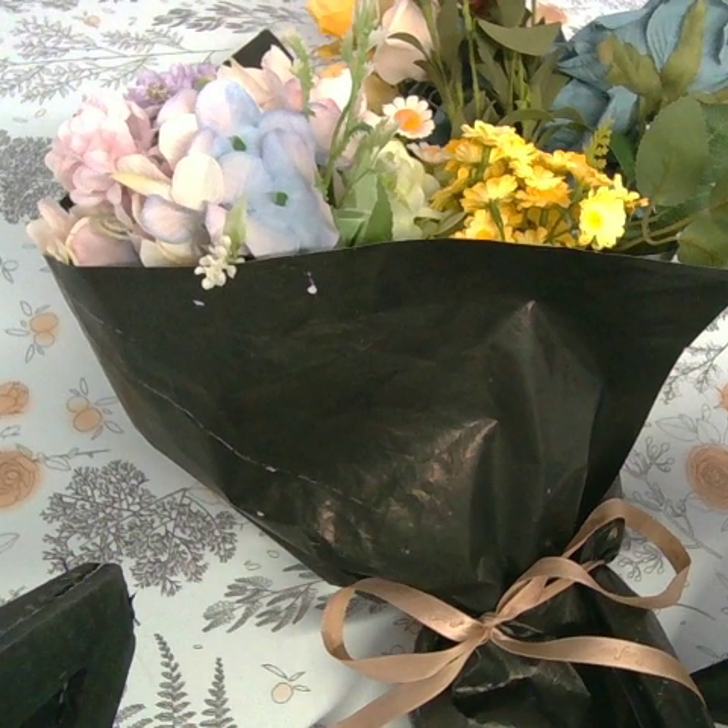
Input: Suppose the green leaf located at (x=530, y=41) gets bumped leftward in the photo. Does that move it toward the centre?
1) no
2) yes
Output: 2
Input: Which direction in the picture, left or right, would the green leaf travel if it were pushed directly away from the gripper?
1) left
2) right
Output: 2
